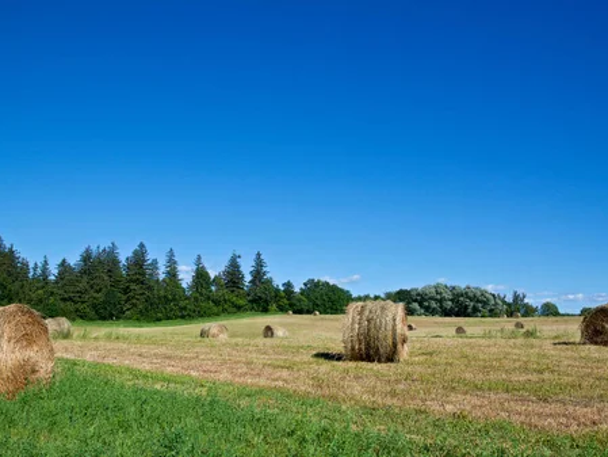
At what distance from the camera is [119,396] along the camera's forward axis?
30.8 ft

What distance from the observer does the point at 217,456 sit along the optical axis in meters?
6.04

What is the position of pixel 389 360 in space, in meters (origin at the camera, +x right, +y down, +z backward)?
(2.45, 3.78, -16.74)

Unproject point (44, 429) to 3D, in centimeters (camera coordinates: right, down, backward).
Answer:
(-343, 264, -762)

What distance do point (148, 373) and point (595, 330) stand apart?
16.9m

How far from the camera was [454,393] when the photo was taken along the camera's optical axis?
35.4 ft

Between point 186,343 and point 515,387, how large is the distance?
17.3 metres

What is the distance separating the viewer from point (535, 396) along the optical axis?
10560 mm

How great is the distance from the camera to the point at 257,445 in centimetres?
665

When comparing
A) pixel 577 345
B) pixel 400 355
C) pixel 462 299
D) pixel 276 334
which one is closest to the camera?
pixel 400 355

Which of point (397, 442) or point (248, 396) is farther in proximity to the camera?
point (248, 396)

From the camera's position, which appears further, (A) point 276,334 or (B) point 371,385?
(A) point 276,334

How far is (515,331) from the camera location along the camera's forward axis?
31370mm

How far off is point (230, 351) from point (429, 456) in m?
14.9

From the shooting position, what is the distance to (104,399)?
9.13m

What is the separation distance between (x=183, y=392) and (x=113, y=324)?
62938 mm

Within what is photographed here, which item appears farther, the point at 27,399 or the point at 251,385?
the point at 251,385

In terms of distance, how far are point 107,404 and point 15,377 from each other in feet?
12.5

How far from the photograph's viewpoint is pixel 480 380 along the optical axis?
490 inches

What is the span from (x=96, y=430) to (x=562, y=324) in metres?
50.0

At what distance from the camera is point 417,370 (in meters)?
14.1

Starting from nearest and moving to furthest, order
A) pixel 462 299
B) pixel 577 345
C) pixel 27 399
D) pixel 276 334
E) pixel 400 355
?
pixel 27 399
pixel 400 355
pixel 577 345
pixel 276 334
pixel 462 299

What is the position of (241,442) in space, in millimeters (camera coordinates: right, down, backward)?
(-729, 2506, -6793)
